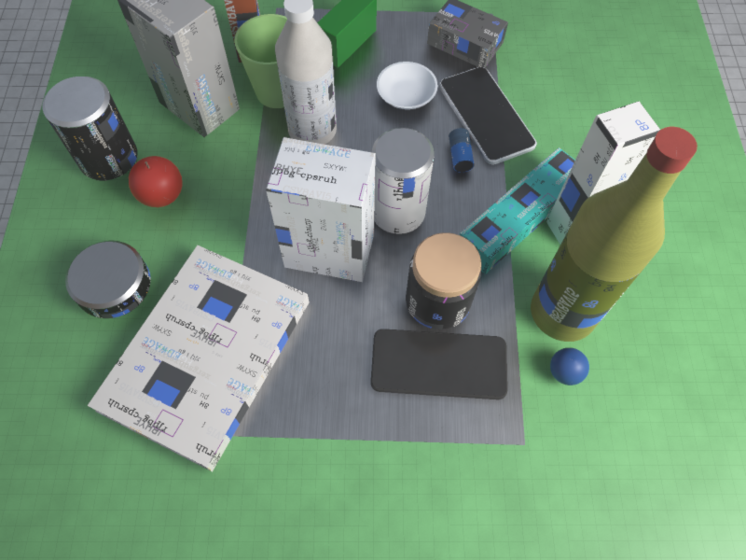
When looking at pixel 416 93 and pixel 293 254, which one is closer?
pixel 293 254

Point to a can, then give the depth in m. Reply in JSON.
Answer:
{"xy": [90, 127], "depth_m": 0.732}

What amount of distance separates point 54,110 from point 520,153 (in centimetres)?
55.3

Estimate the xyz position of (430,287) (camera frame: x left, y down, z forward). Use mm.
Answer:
(-57, 8, 652)

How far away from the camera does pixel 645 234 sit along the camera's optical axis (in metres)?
0.54

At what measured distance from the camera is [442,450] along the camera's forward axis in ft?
2.21

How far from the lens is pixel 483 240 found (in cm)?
74.1

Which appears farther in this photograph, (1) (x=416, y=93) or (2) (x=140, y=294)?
(1) (x=416, y=93)

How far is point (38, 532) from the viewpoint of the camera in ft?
2.09

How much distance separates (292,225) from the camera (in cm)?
67.4

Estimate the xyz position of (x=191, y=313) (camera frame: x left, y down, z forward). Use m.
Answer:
(0.197, 0.036, 0.715)

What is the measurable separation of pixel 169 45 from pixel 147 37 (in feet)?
0.15

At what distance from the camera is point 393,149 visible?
0.69m

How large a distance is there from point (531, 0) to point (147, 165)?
605 mm

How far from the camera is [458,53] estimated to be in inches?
35.75

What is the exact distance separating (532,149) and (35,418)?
0.66 m

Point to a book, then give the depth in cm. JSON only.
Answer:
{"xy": [201, 357], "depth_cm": 69.2}

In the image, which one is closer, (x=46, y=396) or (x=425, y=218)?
(x=46, y=396)

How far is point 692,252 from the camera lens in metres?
0.78
